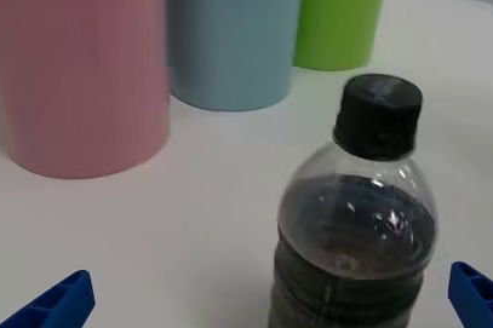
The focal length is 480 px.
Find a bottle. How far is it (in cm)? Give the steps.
Location: (350, 277)
Edge pixels: (276, 244), (430, 259)
Size in the image = √((430 - 276)² + (259 - 244)²) = 155 px
Actual size ≈ 6.5 cm
Distance = focal length · actual size / size in the image = 480 · 6.5 / 155 = 20.1 cm
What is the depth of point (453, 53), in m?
0.731
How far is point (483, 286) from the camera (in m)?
0.133
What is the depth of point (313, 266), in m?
0.191
